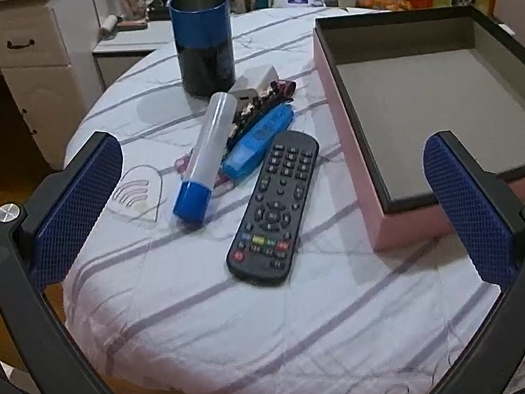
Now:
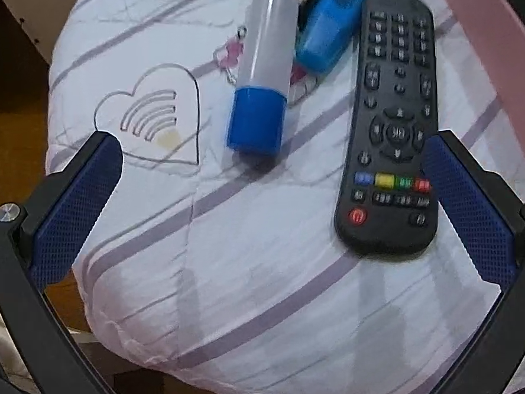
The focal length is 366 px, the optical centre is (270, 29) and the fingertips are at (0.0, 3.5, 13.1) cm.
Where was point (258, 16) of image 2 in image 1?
[200, 142]
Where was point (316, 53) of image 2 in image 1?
[234, 167]
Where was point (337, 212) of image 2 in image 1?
[228, 254]
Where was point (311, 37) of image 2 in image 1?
[233, 157]
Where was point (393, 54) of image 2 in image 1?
[281, 171]
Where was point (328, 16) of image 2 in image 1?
[246, 145]
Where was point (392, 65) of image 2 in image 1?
[279, 178]
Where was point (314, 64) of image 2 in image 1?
[232, 173]
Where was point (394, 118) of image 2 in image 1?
[272, 207]
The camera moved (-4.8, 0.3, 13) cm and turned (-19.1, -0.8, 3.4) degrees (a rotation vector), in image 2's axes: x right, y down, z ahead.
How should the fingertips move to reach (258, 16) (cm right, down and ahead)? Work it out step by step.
In image 1: (200, 142)
Lens distortion: too large to triangulate
Depth by eye ≈ 19.2 cm
Right of the camera = (x − centre x) × depth / focal length = (258 − 270) × 19.2 / 366 = -0.6 cm
Down from the camera = (y − centre y) × depth / focal length = (16 − 29) × 19.2 / 366 = -0.7 cm
From the fingertips = (right, down, depth) − fingertips = (-0.6, -0.7, 19.2) − (0.0, 3.5, 13.1) = (-0.6, -4.2, 6.1) cm
Between the fingers? no
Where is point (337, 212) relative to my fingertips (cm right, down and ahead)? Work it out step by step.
In image 1: (228, 254)
Lens distortion: too large to triangulate
Depth by eye ≈ 13.8 cm
Right of the camera ≈ 2.8 cm
Down from the camera ≈ 7.7 cm
From the fingertips = (right, down, depth) − fingertips = (2.8, 7.7, 13.8) − (0.0, 3.5, 13.1) = (2.8, 4.2, 0.7) cm
Between the fingers? no
